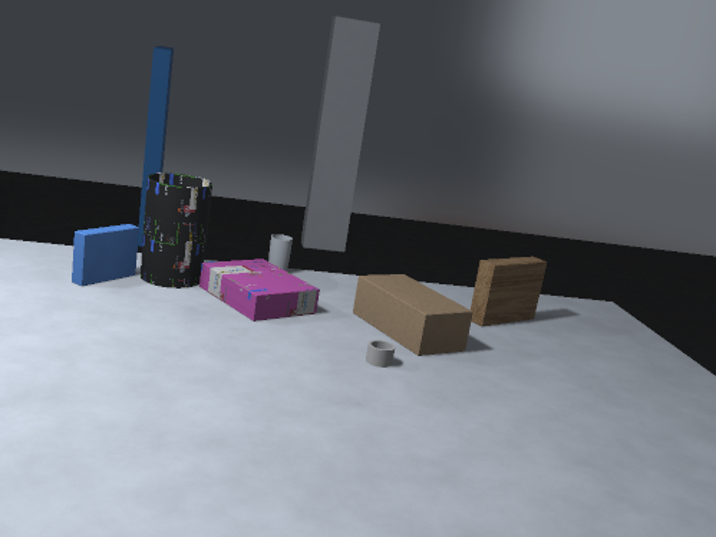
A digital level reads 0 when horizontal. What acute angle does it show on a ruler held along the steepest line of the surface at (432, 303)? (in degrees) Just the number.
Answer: 0
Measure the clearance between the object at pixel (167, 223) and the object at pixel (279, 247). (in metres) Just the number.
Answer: 0.11
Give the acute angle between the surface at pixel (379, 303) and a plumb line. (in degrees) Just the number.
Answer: 0
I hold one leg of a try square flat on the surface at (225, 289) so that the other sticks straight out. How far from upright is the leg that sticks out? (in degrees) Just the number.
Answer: 90
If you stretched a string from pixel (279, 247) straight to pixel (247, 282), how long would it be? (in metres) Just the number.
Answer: 0.16
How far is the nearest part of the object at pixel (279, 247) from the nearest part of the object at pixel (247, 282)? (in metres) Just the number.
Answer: 0.05
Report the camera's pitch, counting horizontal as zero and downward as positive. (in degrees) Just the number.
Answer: 15
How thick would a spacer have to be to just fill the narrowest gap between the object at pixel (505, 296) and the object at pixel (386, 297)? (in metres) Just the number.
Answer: 0.08
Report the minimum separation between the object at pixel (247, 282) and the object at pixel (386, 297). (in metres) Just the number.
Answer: 0.05
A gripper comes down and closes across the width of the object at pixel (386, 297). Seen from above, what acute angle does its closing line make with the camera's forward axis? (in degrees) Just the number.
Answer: 57
